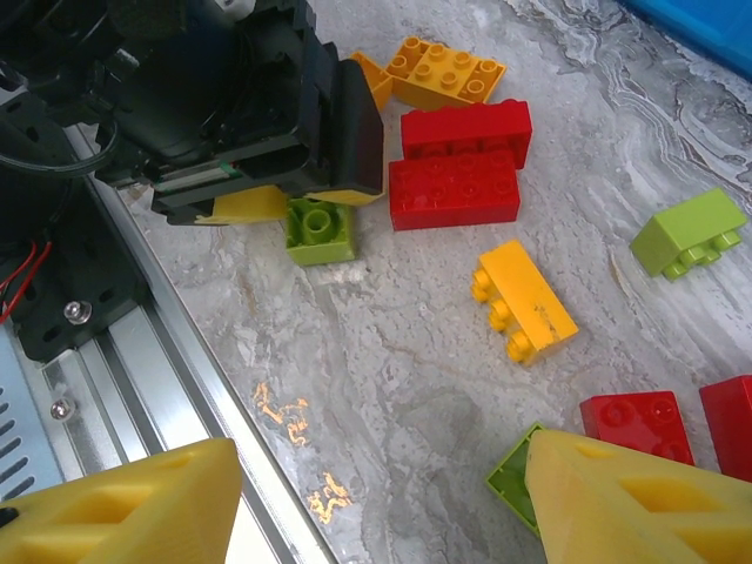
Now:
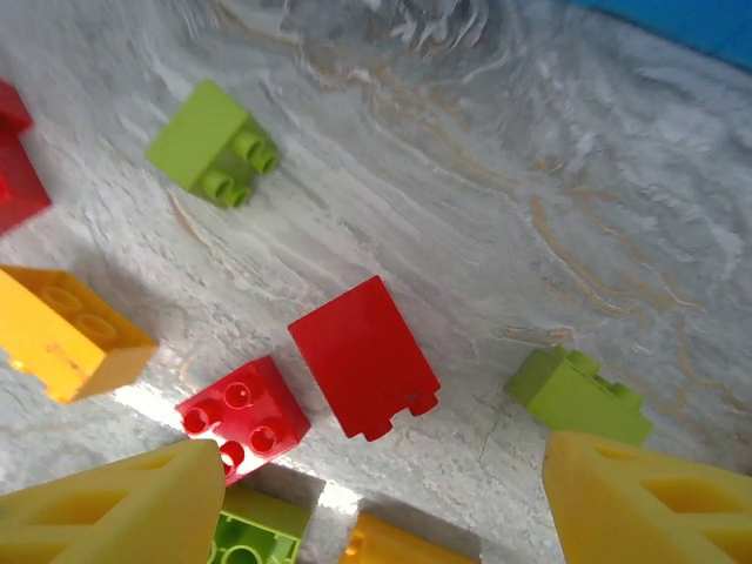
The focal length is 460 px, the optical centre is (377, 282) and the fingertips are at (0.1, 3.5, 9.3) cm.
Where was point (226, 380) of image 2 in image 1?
[654, 394]
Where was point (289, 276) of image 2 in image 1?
[691, 347]
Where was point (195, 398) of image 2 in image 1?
[613, 398]
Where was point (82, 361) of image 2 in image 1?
[559, 327]
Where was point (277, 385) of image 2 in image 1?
[680, 420]
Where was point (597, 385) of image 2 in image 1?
out of view
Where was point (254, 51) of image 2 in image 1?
[708, 184]
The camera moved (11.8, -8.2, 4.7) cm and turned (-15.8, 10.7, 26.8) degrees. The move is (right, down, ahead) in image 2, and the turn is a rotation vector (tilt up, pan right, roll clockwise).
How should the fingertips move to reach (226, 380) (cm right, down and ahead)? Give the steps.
Same point in image 1: (654, 394)
Lens distortion: small
Corrected for the turn = (654, 394) rotated by (15.8, -10.7, -26.8) degrees = (542, 159)
Disparity in x = 542 − 226 = 316 px
Pixels from centre = 542 − 377 = 165 px
Depth = (focal length × move right − pixels from centre × move ahead) / disparity = (460 × 11.8 − 165 × 4.7) / 316 = (5428 − 775.5) / 316 = 4652.5 / 316 = 14.7 cm
Right of the camera = (x − centre x) × depth / focal length = (226 − 377) × 14.7 / 460 = -4.8 cm
Down from the camera = (y − centre y) × depth / focal length = (380 − 282) × 14.7 / 460 = 3.1 cm
Offset = (right, down, depth) − fingertips = (-4.8, 3.1, 14.7) − (0.1, 3.5, 9.3) = (-4.9, -0.4, 5.4) cm
If I closed now, would that point be between the fingertips? no
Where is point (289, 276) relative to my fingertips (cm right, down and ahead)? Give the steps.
Same point in image 1: (691, 347)
Lens distortion: small
Corrected for the turn = (691, 347) rotated by (15.8, -10.7, -26.8) degrees = (557, 102)
Disparity in x = 557 − 289 = 268 px
Pixels from centre = 557 − 377 = 180 px
Depth = (focal length × move right − pixels from centre × move ahead) / disparity = (460 × 11.8 − 180 × 4.7) / 268 = (5428 − 846) / 268 = 4582 / 268 = 17.1 cm
Right of the camera = (x − centre x) × depth / focal length = (289 − 377) × 17.1 / 460 = -3.3 cm
Down from the camera = (y − centre y) × depth / focal length = (276 − 282) × 17.1 / 460 = -0.2 cm
Offset = (right, down, depth) − fingertips = (-3.3, -0.2, 17.1) − (0.1, 3.5, 9.3) = (-3.4, -3.7, 7.8) cm
If I closed now, would that point be between the fingertips? no
